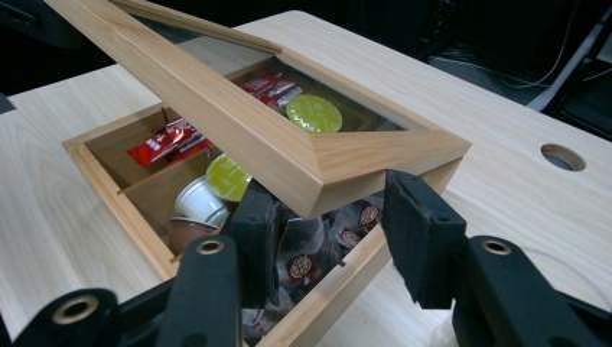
Check whether the spot at pixel (406,38) lies at a greater depth than the spot at pixel (215,245).
Yes.
Pick the nearer of the spot at pixel (345,232) and the spot at pixel (413,52).
The spot at pixel (345,232).
What depth would a depth sensor at the camera report for the spot at pixel (274,166)? (in inches) Roughly is fine. Write numbers in words.
Three inches.
Give me the range from the camera to the spot at pixel (472,70). (in inches) Roughly is fine. Write numbers in words.
Seventy-four inches.
What's the distance to the spot at pixel (146,232) from the camera position? (in inches) Roughly is fine. Write numbers in words.
Eight inches.
